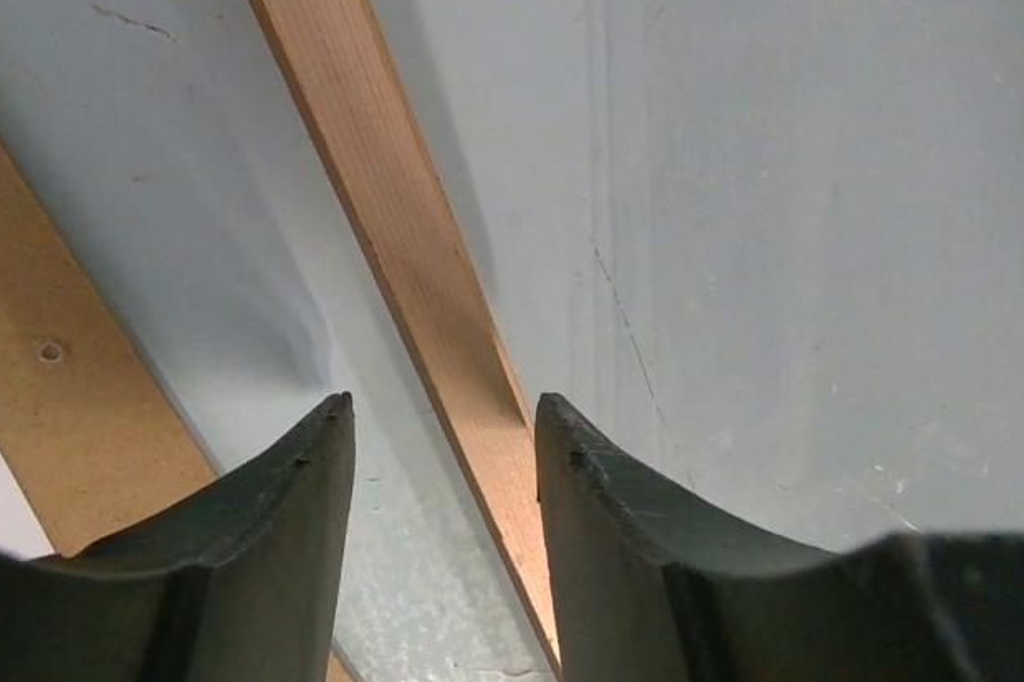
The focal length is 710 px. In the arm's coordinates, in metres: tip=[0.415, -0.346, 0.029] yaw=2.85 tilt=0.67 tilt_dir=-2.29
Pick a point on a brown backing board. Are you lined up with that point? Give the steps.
Brown backing board: pixel (96, 446)
Where the gripper would land if lowered vertically: (433, 404)
Error right in the picture: about -0.069 m
Error up in the picture: about -0.004 m
Picture right, in the arm's axes = (cos(yaw), sin(yaw)) = (cos(2.85), sin(2.85)) = (-0.958, 0.287)
Picture up, in the arm's axes = (-sin(yaw), cos(yaw)) = (-0.287, -0.958)
Move = error right * picture right + error up * picture up = -0.069 * (-0.958, 0.287) + (-0.004) * (-0.287, -0.958) = (0.067, -0.016) m
Target = tip + move = (0.415, -0.346) + (0.067, -0.016) = (0.482, -0.362) m
Distance to move = sqrt(0.067^2 + (-0.016)^2) = 0.069 m
Lined up (within 0.02 m)? 0.069 >= 0.02, so no
